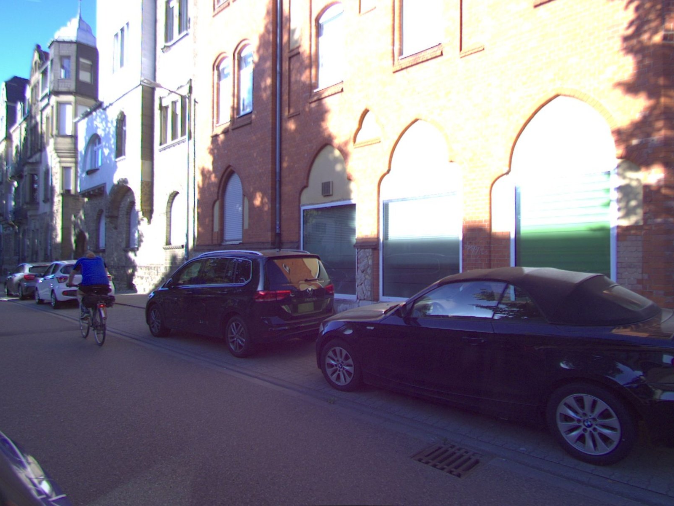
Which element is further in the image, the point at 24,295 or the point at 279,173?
the point at 24,295

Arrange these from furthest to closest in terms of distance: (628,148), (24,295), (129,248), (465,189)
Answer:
(129,248), (24,295), (465,189), (628,148)

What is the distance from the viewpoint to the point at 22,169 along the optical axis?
35581 mm

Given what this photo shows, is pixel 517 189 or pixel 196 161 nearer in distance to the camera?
pixel 517 189

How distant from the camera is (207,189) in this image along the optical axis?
553 inches

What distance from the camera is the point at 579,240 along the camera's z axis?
926 inches

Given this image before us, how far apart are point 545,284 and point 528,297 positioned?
19cm

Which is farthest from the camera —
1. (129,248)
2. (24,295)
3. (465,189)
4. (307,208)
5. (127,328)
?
(129,248)

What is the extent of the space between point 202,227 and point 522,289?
40.5 feet

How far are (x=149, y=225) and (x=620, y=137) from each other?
16.7 meters

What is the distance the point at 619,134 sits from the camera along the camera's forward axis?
6068mm

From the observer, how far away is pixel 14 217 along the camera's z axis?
115 ft

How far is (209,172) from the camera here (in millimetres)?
13972

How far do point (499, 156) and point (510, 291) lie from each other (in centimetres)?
443

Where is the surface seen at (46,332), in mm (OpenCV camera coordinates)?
(-6106, 1633, 9146)

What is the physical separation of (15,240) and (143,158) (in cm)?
2833

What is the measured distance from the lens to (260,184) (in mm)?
11981

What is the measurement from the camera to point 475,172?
7699mm

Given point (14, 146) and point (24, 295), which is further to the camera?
point (14, 146)

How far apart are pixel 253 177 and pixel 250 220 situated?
1.21 meters

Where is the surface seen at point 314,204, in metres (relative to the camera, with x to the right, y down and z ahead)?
(-0.58, -1.21, 10.86)

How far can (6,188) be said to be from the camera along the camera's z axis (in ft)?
125

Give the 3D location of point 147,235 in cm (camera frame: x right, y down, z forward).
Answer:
(-788, -71, 1794)
